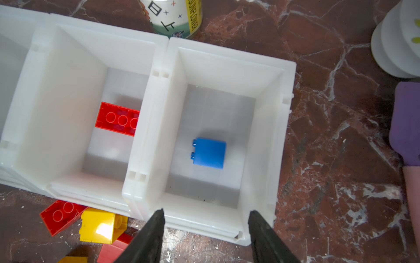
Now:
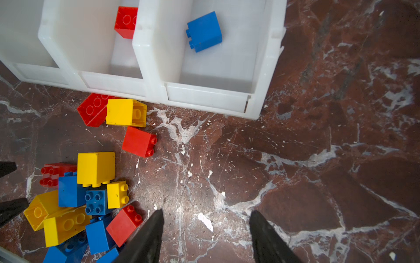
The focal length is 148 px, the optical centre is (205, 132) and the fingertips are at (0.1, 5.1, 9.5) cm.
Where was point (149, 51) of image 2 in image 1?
[141, 201]
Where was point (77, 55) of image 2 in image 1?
[47, 167]
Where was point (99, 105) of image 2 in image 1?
[71, 211]
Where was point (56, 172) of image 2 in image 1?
out of view
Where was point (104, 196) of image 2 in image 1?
out of view
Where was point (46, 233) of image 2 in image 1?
out of view
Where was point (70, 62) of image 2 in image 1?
[36, 178]
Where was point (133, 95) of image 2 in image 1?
[114, 209]
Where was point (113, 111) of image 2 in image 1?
[89, 226]
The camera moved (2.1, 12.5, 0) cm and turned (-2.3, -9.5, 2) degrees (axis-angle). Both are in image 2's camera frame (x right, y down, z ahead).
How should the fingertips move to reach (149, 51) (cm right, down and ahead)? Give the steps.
Same point in image 1: (141, 201)
Lens distortion: small
With the camera's turn undone = (141, 201) rotated by (2.3, 9.5, -2) degrees = (171, 192)
Parallax in y = 192 - 51 = 141 px
Pixels from centre = 192 - 132 = 60 px
Depth = (focal length * move down - pixels from centre * move ahead) / parallax = (148 * 12.5 - 60 * 0) / 141 = (1850 - 0) / 141 = 1850 / 141 = 13.1 cm
Right of the camera ≈ -5.0 cm
Down from the camera ≈ -6.7 cm
Offset = (right, down, depth) - fingertips = (-5.0, -6.7, 13.1) - (0.1, 5.1, 9.5) = (-5.1, -11.8, 3.6) cm
Would the fingertips close on that exact spot? no
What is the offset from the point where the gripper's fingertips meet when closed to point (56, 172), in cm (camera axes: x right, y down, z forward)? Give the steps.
Same point in image 1: out of view, so can't triangulate
Estimated depth ≈ 22.3 cm
Right of the camera ≈ -22.6 cm
Down from the camera ≈ 5.7 cm
Offset = (right, down, depth) - fingertips = (-22.6, 5.7, 22.3) - (0.1, 5.1, 9.5) = (-22.7, 0.6, 12.8) cm
Would the fingertips close on that exact spot? no
